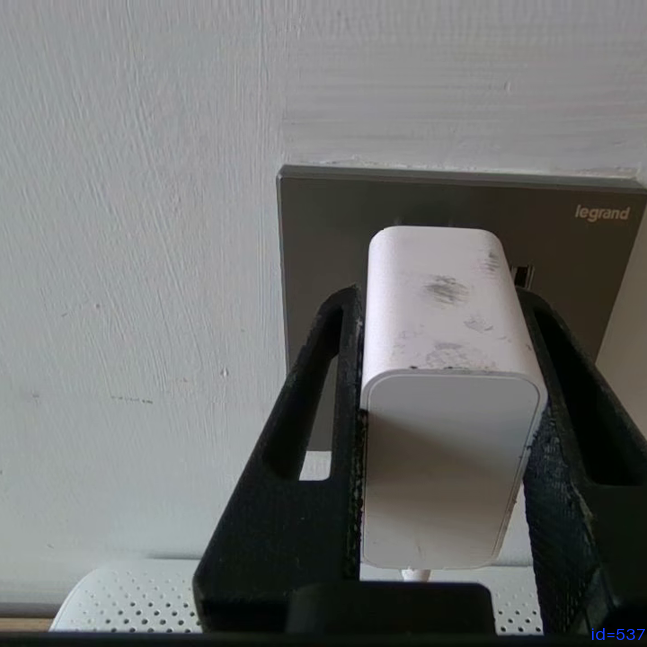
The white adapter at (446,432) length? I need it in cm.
7.0 cm
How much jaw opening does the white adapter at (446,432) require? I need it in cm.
3.0 cm
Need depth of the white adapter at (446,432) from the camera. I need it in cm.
9.8 cm
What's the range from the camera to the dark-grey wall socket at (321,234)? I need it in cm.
13.4 cm
